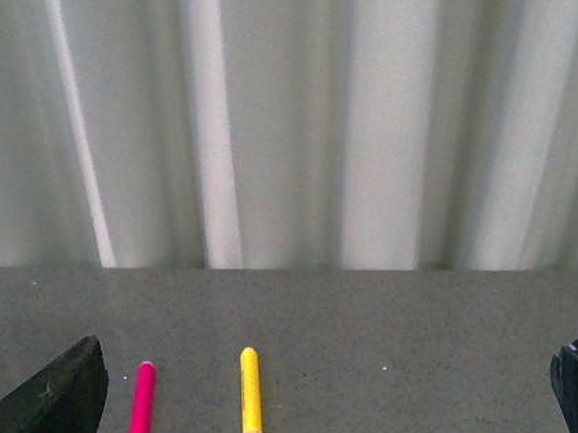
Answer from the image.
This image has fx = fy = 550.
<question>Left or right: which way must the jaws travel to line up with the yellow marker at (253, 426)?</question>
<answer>left</answer>
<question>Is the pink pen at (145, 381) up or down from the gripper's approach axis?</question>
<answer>down</answer>
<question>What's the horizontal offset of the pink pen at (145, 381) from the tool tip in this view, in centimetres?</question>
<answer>left 12.3</answer>
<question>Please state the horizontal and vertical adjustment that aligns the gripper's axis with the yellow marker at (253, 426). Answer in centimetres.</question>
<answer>left 2.7 and down 28.2</answer>
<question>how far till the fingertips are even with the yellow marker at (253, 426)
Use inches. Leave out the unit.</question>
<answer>8.8</answer>
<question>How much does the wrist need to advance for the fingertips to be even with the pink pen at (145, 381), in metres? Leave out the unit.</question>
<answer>0.274</answer>
